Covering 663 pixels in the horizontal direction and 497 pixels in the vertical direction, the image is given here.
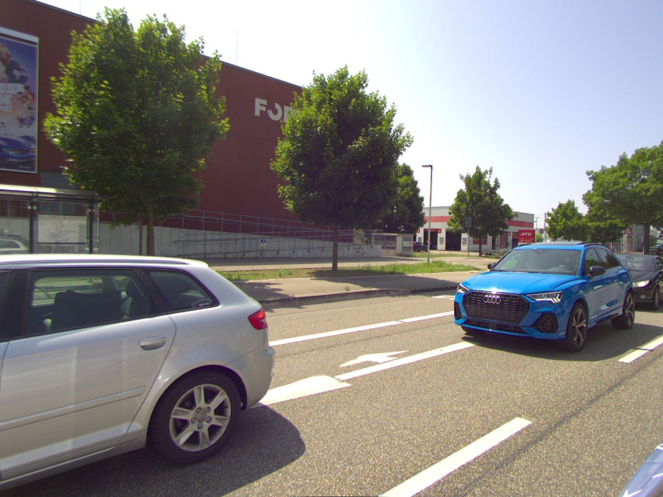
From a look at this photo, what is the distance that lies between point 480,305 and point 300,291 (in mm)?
6101

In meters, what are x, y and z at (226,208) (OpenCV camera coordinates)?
(-6.78, -2.52, 26.78)

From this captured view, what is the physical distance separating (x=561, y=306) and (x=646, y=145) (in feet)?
131

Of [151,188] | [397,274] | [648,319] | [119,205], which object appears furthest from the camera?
[397,274]

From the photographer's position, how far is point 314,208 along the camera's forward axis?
1659cm

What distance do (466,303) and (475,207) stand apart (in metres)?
34.6

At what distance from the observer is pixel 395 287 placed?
13343 millimetres

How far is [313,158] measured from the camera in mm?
15834

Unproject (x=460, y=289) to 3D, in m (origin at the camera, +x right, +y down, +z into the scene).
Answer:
(2.14, 0.65, 6.80)

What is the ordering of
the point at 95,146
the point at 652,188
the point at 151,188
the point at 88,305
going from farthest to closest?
the point at 652,188
the point at 151,188
the point at 95,146
the point at 88,305

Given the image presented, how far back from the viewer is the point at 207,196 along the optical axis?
26.0m

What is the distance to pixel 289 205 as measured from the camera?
16816 millimetres

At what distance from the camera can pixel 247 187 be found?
2774 centimetres

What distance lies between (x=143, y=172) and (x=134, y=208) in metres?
1.54

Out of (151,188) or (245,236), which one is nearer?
(151,188)

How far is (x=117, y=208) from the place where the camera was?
12388 mm

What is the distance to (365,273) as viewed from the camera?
17.3 m

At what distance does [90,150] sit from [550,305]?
37.5 ft

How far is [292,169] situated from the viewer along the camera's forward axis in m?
19.1

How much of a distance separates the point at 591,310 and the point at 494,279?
4.93ft

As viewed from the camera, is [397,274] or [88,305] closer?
[88,305]

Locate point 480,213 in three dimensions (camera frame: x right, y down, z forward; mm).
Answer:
(14544, -3238, 39863)
